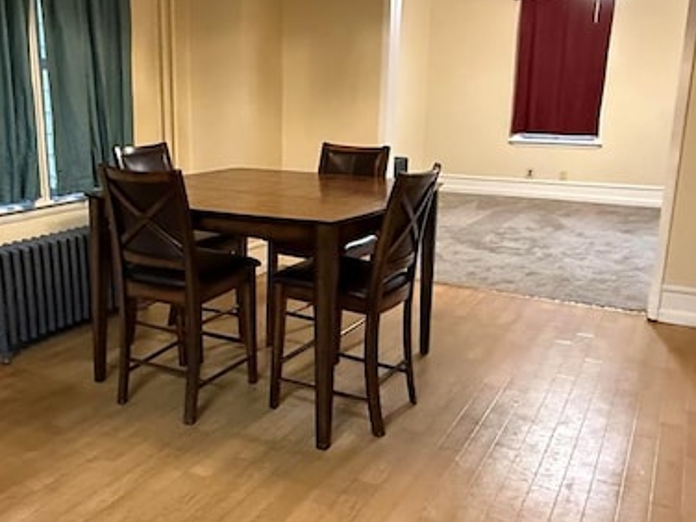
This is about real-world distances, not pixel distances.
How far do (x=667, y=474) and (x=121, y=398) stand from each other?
2063 millimetres

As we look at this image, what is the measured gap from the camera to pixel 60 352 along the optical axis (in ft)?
10.9

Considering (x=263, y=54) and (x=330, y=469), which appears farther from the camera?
(x=263, y=54)

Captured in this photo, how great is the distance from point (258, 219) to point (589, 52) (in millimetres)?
6439

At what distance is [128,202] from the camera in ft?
8.37

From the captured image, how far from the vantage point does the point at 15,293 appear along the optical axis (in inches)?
124

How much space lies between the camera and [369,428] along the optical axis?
2726 mm

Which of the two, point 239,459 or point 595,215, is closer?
point 239,459

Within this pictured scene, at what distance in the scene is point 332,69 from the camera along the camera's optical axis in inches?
191

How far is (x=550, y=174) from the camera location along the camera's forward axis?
8371mm

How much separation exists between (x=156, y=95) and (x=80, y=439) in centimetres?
256

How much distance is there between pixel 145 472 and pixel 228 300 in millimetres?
1881

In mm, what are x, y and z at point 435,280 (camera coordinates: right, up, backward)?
(586, -135, -4873)

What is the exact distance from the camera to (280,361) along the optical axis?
8.95ft

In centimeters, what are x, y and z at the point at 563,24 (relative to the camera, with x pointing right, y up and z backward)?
(232, 258, -792)

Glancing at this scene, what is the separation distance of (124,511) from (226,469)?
40 centimetres

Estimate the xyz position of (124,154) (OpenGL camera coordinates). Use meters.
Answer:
(-1.13, 0.54, -3.38)

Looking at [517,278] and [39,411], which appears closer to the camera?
[39,411]

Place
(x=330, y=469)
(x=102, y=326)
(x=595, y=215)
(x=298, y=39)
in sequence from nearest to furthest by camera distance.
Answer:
(x=330, y=469) → (x=102, y=326) → (x=298, y=39) → (x=595, y=215)

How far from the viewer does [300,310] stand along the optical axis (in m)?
4.10

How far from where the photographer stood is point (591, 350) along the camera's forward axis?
3687mm

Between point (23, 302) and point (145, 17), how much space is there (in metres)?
2.01

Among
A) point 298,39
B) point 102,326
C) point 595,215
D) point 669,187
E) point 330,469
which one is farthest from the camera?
point 595,215
